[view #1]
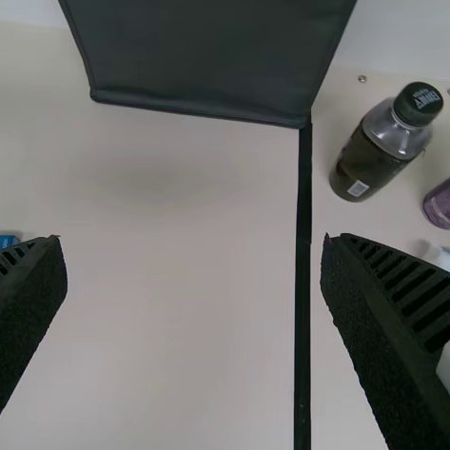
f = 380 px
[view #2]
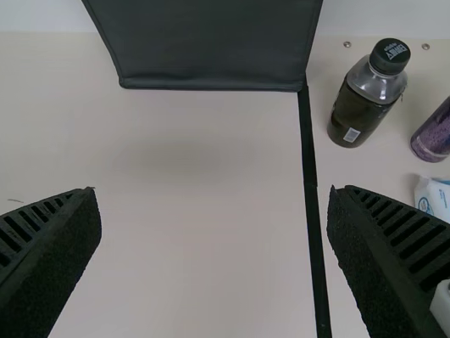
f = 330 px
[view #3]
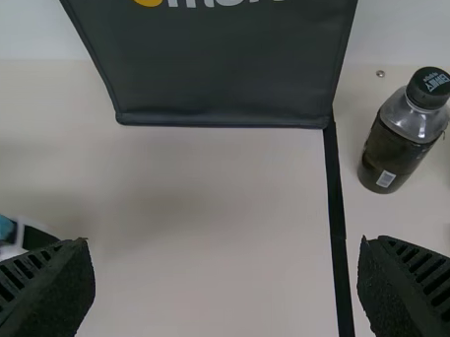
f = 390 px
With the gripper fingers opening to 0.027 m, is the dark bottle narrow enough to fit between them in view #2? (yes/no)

no

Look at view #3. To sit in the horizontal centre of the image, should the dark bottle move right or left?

left

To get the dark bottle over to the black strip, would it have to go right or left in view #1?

left

